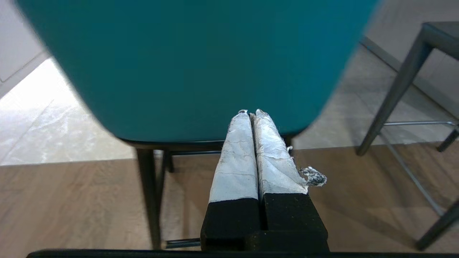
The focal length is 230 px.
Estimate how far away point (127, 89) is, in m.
0.254
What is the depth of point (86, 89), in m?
0.255
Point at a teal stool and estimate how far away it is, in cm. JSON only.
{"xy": [171, 63], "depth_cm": 23.1}
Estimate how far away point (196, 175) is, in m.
0.974
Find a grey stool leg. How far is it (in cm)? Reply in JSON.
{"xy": [421, 48], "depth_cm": 70.3}
